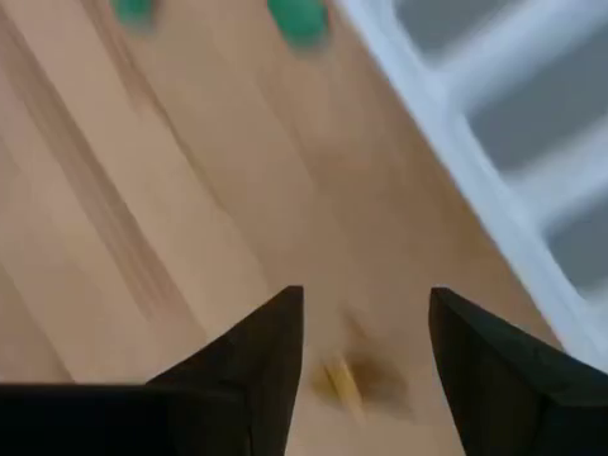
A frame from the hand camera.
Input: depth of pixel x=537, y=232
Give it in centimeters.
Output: Approximately 16.3 cm
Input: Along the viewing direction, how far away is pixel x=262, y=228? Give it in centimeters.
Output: Approximately 20.7 cm
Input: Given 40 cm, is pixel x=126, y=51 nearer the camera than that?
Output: Yes
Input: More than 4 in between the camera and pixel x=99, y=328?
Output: Yes
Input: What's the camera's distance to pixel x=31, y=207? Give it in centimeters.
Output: Approximately 24.6 cm
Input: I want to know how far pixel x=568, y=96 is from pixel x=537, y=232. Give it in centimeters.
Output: Approximately 5.6 cm
